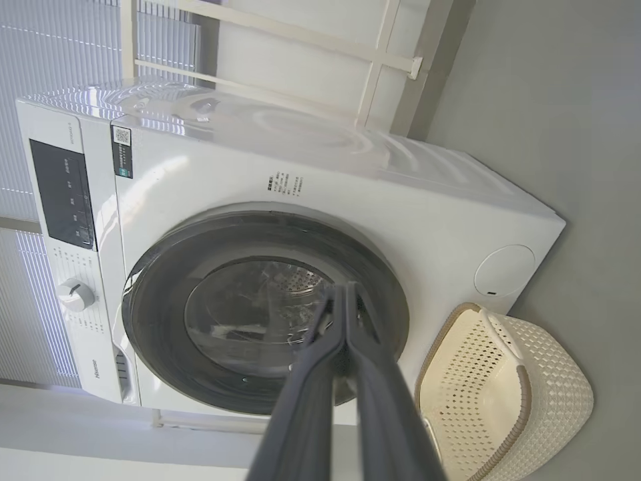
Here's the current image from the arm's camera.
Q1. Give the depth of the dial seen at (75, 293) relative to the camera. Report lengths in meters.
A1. That's 0.535 m.

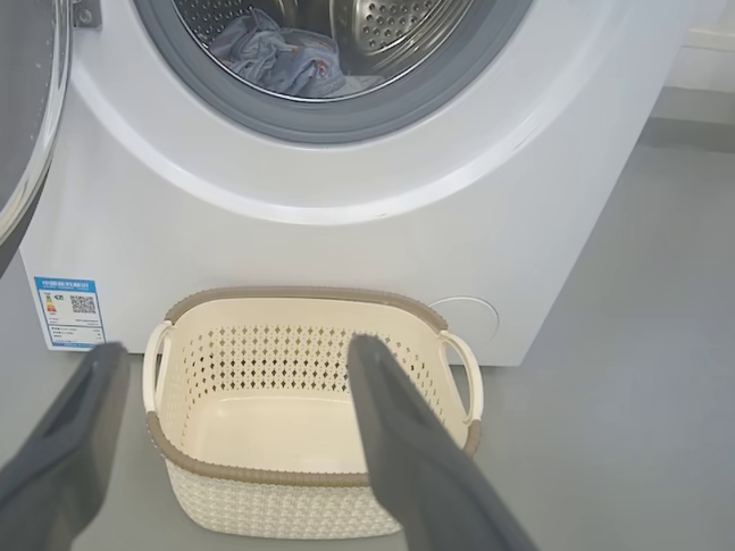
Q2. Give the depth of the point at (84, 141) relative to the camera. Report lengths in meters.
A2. That's 0.429 m.

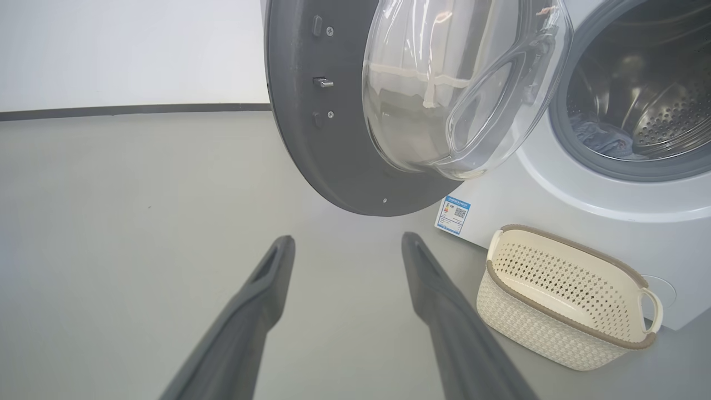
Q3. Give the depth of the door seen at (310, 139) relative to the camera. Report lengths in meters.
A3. That's 0.280 m.

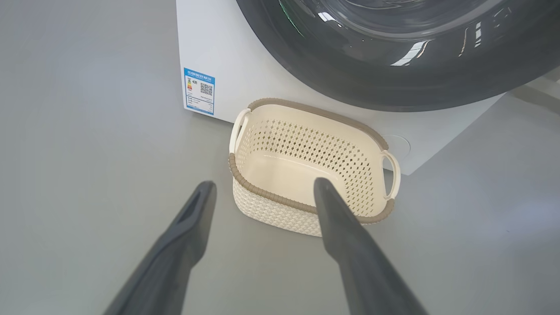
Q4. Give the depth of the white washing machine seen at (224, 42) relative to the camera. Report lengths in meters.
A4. That's 0.404 m.

